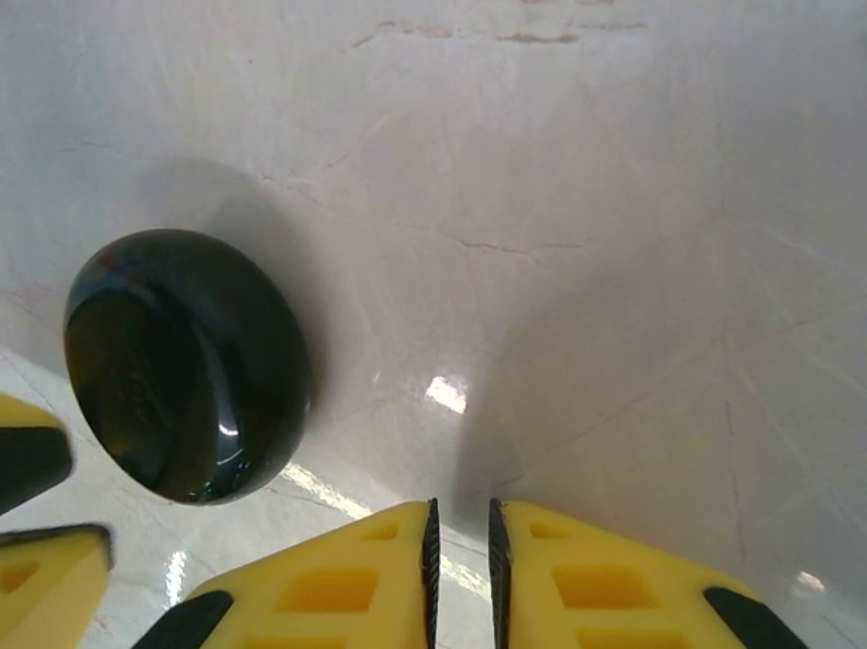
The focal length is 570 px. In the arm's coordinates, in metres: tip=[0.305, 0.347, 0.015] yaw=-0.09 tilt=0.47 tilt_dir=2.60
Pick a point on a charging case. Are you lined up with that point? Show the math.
Charging case: at (180, 366)
Going straight down, the gripper lands at: (470, 519)
Offset right in the image ≈ -0.039 m
Offset up in the image ≈ 0.029 m
Image right, in the arm's axes = (cos(yaw), sin(yaw)) = (cos(-0.09), sin(-0.09)) = (0.996, -0.090)
Image up, in the arm's axes = (-sin(yaw), cos(yaw)) = (0.090, 0.996)
Move = offset right × image right + offset up × image up = -0.039 × (0.996, -0.090) + 0.029 × (0.090, 0.996) = (-0.036, 0.032) m
New position = tip + move = (0.305, 0.347) + (-0.036, 0.032) = (0.269, 0.379) m
Length of the move = √((-0.036)² + 0.032²) = 0.048 m
Lined up (within 0.02 m)? 0.048 ≥ 0.02, so no
